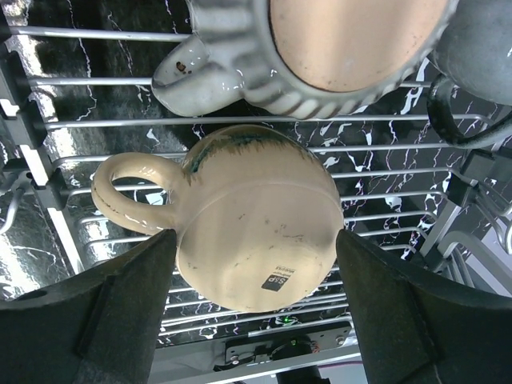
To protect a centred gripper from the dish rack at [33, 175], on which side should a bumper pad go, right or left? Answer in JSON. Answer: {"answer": "left"}
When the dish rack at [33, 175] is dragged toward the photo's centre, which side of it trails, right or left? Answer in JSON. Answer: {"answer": "left"}
